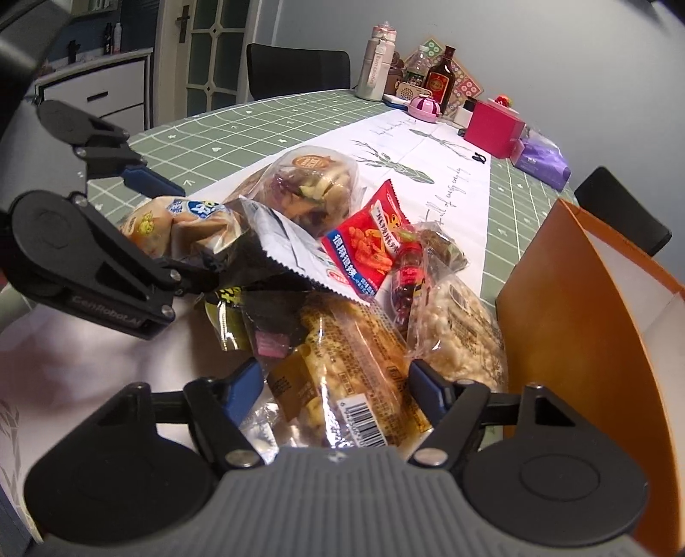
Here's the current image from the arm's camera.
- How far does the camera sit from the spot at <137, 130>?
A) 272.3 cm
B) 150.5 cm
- B)
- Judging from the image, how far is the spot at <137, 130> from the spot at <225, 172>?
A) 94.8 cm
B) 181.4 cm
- B)
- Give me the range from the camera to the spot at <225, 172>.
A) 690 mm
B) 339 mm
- B)
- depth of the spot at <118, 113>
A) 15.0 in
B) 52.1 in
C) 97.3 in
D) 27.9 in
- B)
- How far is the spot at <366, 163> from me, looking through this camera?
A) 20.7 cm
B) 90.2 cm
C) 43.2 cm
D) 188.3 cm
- C)
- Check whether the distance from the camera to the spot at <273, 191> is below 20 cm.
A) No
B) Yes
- A)
